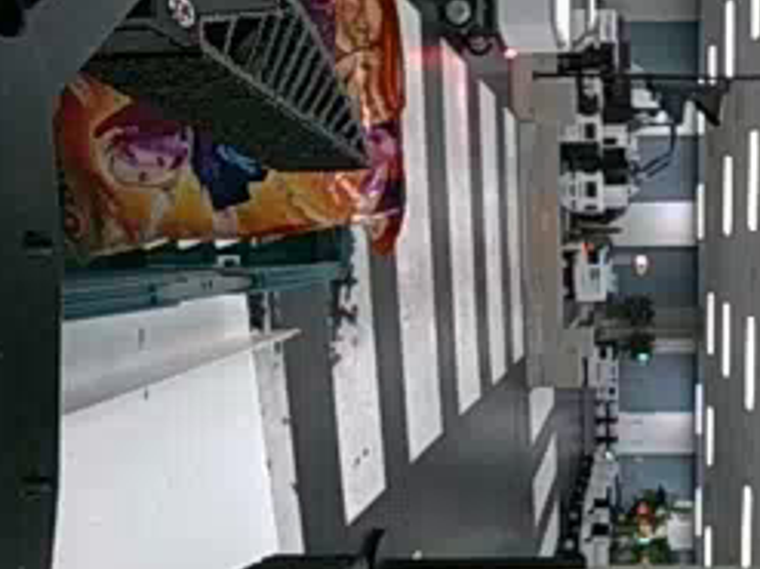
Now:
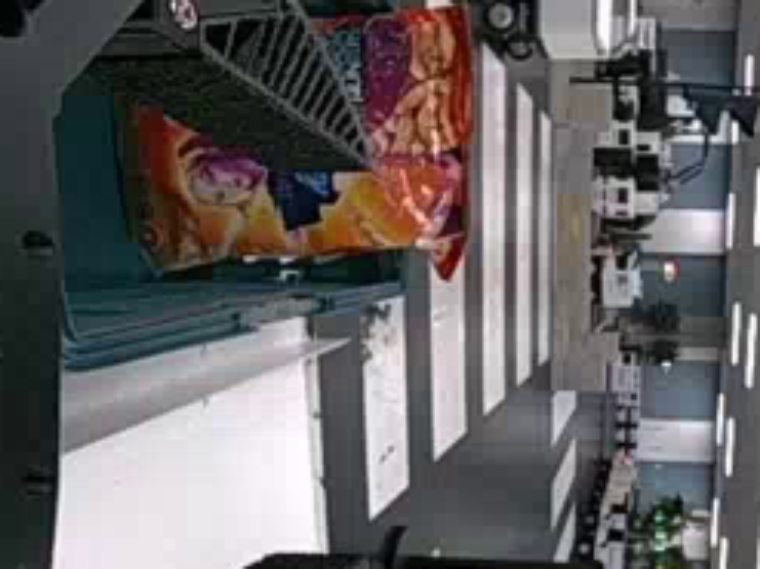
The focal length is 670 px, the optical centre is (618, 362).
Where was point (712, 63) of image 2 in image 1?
[675, 53]
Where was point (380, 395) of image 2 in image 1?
[351, 398]
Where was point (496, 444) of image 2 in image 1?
[474, 443]
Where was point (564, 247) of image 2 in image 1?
[535, 244]
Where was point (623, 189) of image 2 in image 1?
[591, 183]
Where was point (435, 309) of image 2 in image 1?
[404, 310]
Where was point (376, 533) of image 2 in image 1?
[355, 537]
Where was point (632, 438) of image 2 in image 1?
[612, 432]
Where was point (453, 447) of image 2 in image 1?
[430, 447]
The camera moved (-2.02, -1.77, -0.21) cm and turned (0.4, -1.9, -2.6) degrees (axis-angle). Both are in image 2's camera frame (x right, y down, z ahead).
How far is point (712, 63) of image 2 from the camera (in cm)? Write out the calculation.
In image 1: (675, 53)
Lens distortion: small
Without the rotation = (675, 53) rotated by (-0.4, 1.9, 2.6) degrees = (711, 61)
Parallax in y = 61 - 63 = -2 px, too small to triangulate
Estimated depth: about 1249.6 cm
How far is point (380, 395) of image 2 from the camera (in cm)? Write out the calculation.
In image 1: (351, 398)
Lens distortion: small
Without the rotation = (351, 398) rotated by (-0.4, 1.9, 2.6) degrees = (375, 391)
Parallax in x = 375 - 380 = -5 px, too small to triangulate
Estimated depth: about 263.6 cm
